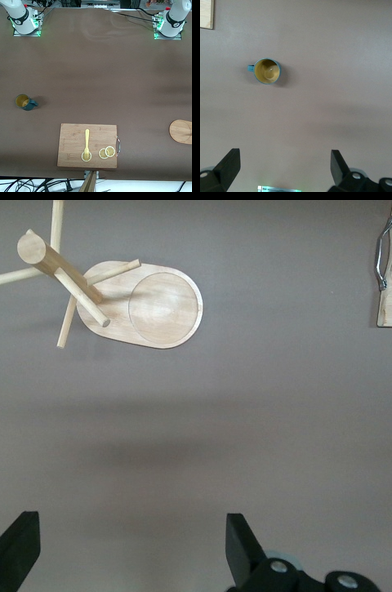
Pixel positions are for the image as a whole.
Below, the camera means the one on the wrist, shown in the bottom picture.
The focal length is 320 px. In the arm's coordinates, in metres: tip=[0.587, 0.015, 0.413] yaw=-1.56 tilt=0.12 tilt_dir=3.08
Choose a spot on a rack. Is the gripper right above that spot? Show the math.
Rack: at (164, 310)
Where the gripper would land: (150, 386)
Gap right in the image ≈ 0.027 m
Gap up in the image ≈ 0.133 m
Image right, in the arm's axes = (cos(yaw), sin(yaw)) = (cos(-1.56), sin(-1.56)) = (0.011, -1.000)
Image up, in the arm's axes = (-sin(yaw), cos(yaw)) = (1.000, 0.011)
Move = gap right × image right + gap up × image up = 0.027 × (0.011, -1.000) + 0.133 × (1.000, 0.011) = (0.133, -0.026) m
New position = tip + move = (0.587, 0.015) + (0.133, -0.026) = (0.720, -0.011) m
Length of the move = √(0.133² + (-0.026)²) = 0.136 m
Lined up (within 0.02 m)? 0.136 ≥ 0.02, so no
